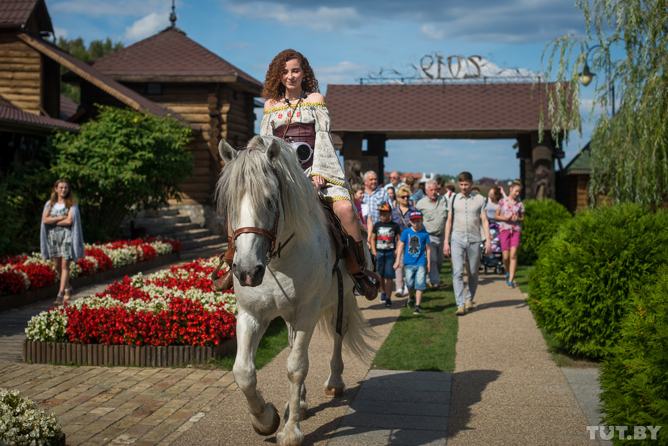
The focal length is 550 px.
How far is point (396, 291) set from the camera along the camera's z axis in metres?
11.1

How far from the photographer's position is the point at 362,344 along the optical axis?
5652mm

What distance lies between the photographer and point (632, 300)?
15.1 ft

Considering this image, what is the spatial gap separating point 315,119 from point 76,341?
4.07m

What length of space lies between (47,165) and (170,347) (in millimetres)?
11521

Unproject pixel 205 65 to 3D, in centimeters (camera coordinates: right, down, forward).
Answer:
(-514, -631, 2192)

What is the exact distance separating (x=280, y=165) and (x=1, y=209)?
34.4ft

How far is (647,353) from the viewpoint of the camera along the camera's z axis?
11.0ft

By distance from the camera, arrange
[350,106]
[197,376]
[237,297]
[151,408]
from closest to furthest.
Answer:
[237,297] < [151,408] < [197,376] < [350,106]

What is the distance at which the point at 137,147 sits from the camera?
15.4 meters

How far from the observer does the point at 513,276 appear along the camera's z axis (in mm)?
12117

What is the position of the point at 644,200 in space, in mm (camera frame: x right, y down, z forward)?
(5337, -383, 9406)

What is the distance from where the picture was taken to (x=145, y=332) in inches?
249

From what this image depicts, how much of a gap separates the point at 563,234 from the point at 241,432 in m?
4.60

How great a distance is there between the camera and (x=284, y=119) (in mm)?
4691

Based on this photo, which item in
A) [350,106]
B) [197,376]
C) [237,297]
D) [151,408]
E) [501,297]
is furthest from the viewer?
[350,106]

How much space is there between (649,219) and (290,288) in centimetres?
454

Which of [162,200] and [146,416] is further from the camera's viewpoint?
[162,200]

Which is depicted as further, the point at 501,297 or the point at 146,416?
the point at 501,297

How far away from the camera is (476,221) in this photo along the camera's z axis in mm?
9367

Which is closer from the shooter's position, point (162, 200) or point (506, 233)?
point (506, 233)

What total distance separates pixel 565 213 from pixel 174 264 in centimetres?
1110

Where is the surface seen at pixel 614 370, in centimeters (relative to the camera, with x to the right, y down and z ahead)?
(183, 96, 356)
